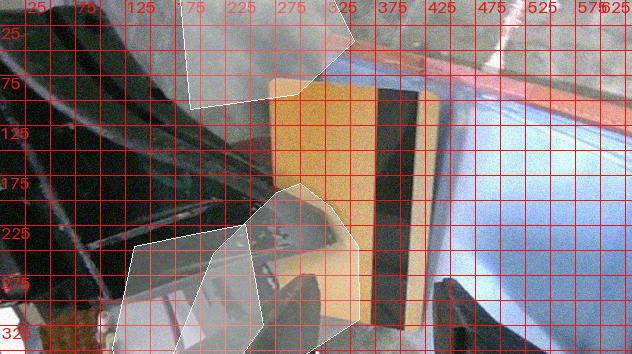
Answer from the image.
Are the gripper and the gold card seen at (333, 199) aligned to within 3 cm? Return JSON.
{"result": true}

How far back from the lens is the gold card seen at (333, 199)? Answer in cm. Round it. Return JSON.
{"result_cm": 18}

